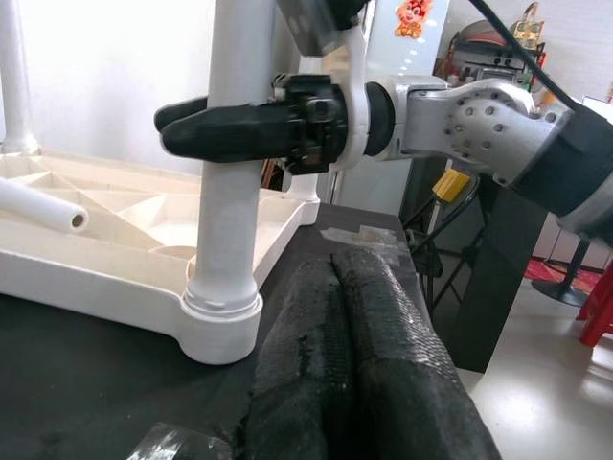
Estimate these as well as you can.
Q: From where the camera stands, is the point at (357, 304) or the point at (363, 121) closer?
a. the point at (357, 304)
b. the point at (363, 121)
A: a. the point at (357, 304)
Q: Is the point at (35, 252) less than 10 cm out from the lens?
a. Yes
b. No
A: b. No
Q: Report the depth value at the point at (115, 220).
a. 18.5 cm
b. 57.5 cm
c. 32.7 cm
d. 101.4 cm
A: c. 32.7 cm
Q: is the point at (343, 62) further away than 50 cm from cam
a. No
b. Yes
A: a. No
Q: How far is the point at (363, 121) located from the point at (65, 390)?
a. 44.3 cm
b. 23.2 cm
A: b. 23.2 cm
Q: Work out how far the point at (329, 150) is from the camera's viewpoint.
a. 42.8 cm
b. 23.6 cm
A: b. 23.6 cm
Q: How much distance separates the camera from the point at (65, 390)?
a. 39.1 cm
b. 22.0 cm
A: b. 22.0 cm
